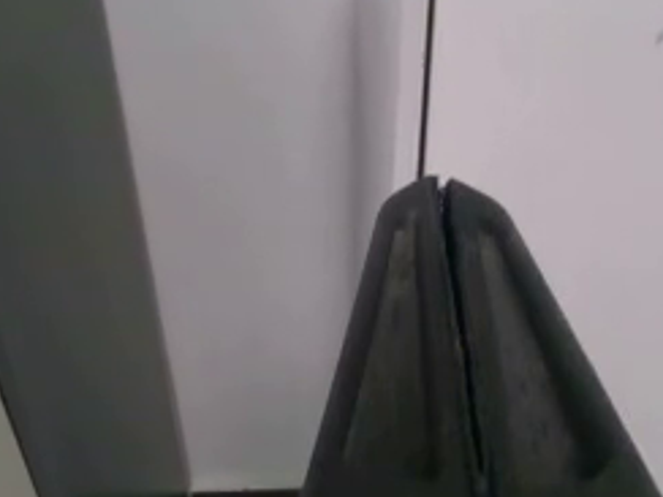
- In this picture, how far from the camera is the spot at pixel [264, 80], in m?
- Roughly 0.668 meters
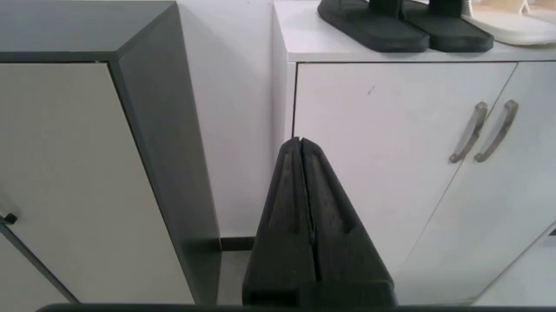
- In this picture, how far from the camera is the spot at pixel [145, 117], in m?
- Roughly 0.392 meters
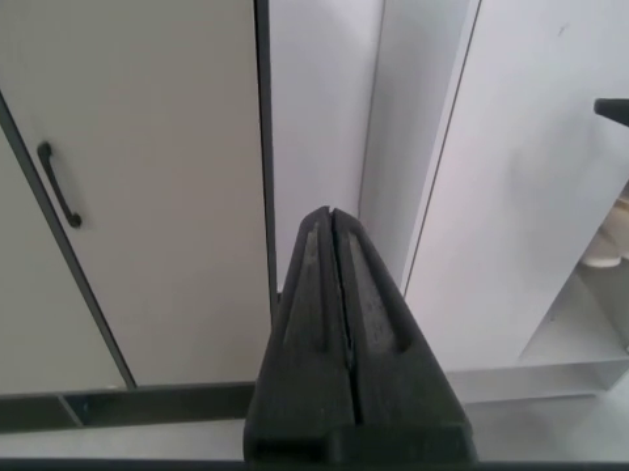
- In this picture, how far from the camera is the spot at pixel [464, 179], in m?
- Roughly 0.488 meters
